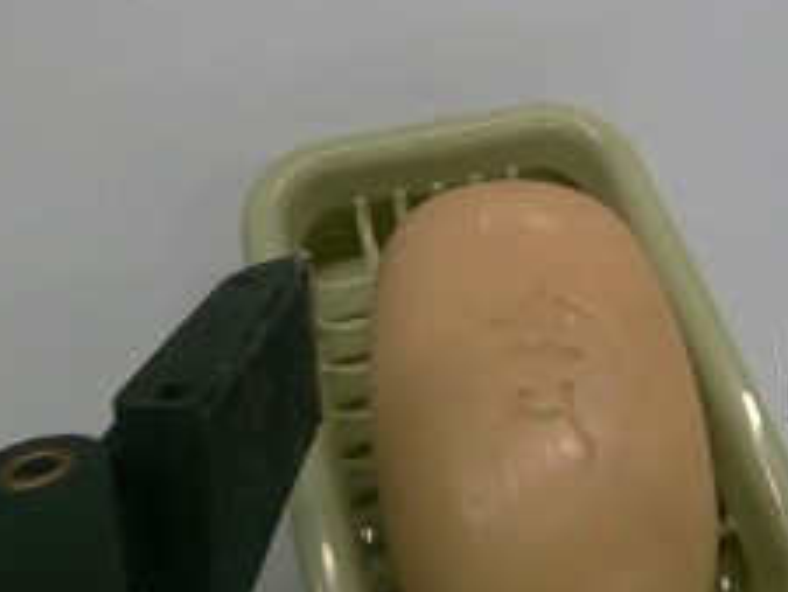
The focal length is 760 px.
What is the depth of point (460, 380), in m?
0.122
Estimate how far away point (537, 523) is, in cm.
11.1
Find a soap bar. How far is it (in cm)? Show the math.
Location: (541, 439)
Opposite edges: (376, 450), (700, 414)
Apparent size = √((700 − 376)² + (450 − 414)²) = 326 px
Physical size ≈ 5.3 cm
Depth = focal length × physical size / apparent size = 760 × 5.3 / 326 = 12.4 cm
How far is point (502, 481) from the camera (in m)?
0.114
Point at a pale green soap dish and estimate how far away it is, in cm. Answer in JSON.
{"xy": [334, 194], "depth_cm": 16.1}
